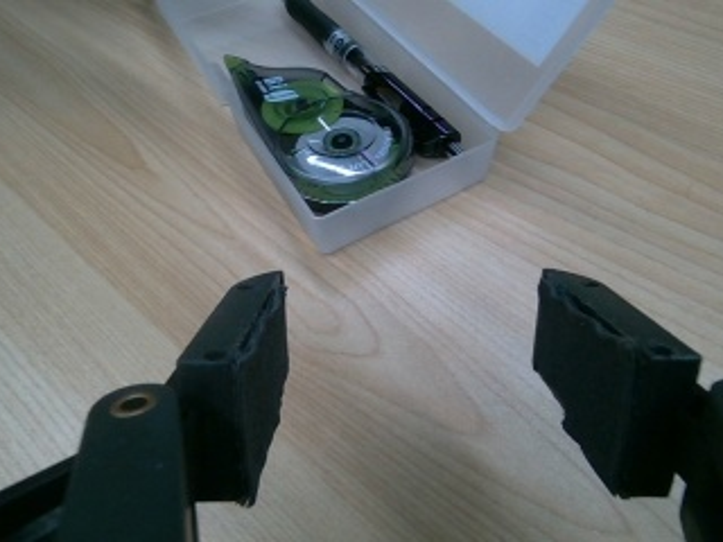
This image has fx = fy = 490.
Q1. From the black pen at column 371, row 68, how far is the surface at column 450, row 482? [centimeters] Answer in JSON.
A1. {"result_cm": 16.1}

Q2. The black pen at column 371, row 68 vs the dispenser at column 333, row 129: how much deeper into the scene is the first? [centimeters] Answer in JSON.
A2. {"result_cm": 2.8}

Q3. Work out how far the surface at column 536, row 168 is from the surface at column 202, row 369. [centimeters] Answer in JSON.
A3. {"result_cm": 15.4}

Q4. Work out whether the surface at column 536, row 168 or the surface at column 708, row 457 is the more distant one. Answer in JSON.
A4. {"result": "surface at column 536, row 168"}

Q5. depth of the surface at column 364, row 439
[centimeters] Answer in JSON.
A5. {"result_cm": 13.0}

Q6. So how far away from us is the surface at column 371, row 89 in this picture? [centimeters] Answer in JSON.
A6. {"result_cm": 20.2}

Q7. Give me the range from the camera to the surface at column 202, row 369. [centimeters] Answer in JSON.
A7. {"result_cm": 6.6}

Q8. What is the distance between the camera and the surface at column 450, row 482? [centimeters] Answer in JSON.
A8. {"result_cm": 12.3}

